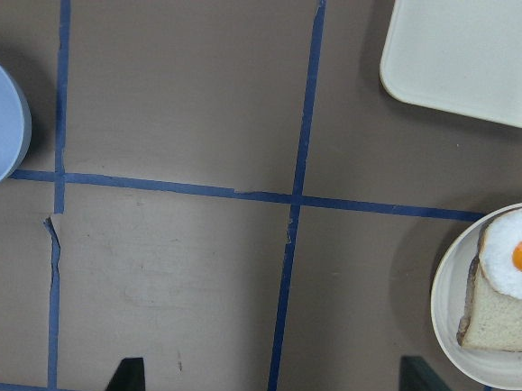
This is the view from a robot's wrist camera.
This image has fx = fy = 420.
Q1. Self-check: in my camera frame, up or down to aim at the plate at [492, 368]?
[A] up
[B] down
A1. B

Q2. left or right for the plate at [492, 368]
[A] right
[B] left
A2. A

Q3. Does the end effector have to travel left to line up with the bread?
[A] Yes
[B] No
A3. B

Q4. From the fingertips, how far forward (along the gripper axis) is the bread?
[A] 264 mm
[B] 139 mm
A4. A

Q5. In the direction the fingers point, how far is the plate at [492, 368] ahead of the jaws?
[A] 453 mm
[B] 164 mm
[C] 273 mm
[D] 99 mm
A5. C

